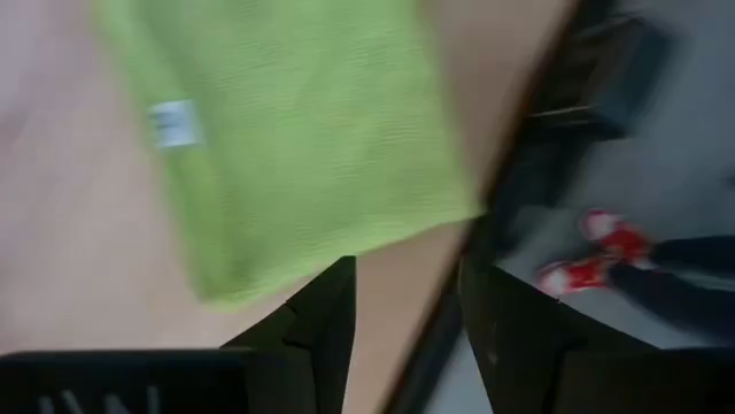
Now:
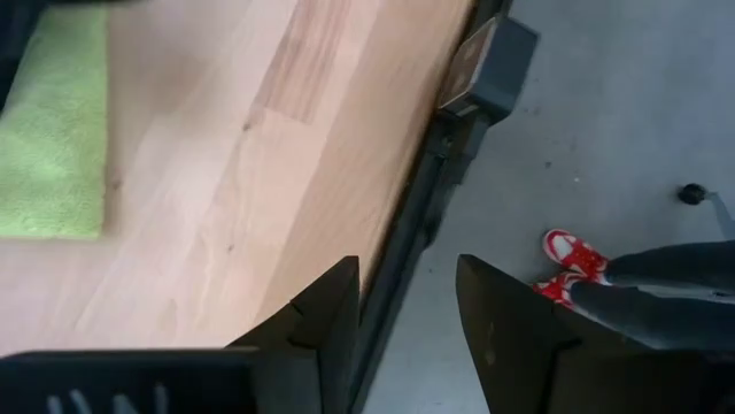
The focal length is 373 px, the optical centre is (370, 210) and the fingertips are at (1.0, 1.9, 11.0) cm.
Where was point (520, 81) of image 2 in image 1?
[642, 93]
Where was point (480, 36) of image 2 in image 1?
[606, 38]
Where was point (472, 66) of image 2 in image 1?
[592, 75]
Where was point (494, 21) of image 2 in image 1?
[632, 23]
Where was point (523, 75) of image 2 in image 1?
[646, 87]
